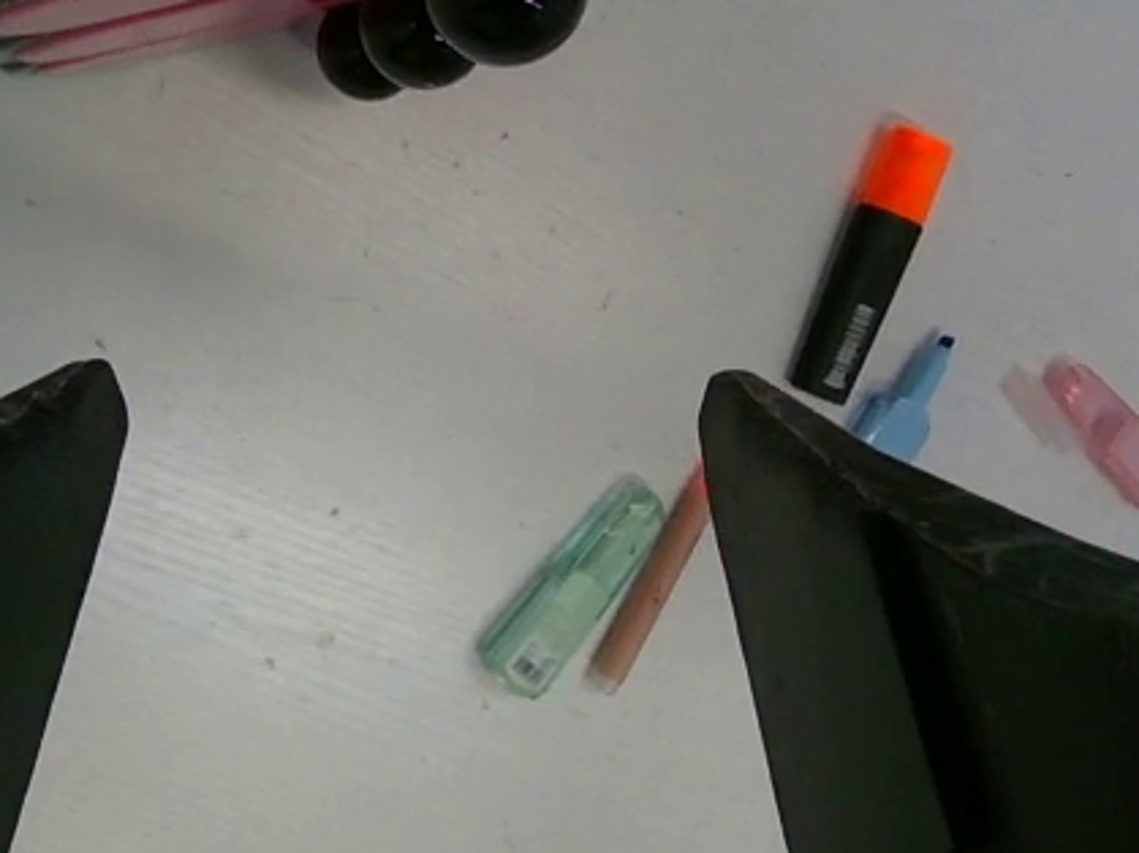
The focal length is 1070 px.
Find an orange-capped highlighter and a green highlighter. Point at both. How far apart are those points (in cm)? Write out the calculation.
Orange-capped highlighter: at (909, 167), depth: about 39.1 cm
Green highlighter: at (553, 615), depth: about 37.2 cm
Gap in the image plane: about 20.7 cm
Depth gap = 39.1 - 37.2 = 1.9 cm
Distance = sqrt(gap in the image plane^2 + depth gap^2) = sqrt(20.7^2 + 1.9^2) = 20.8 cm
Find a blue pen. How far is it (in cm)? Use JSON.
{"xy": [890, 422], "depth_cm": 40.6}
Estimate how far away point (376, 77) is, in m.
0.30
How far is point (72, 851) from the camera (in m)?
0.34
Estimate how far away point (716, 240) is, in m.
0.39
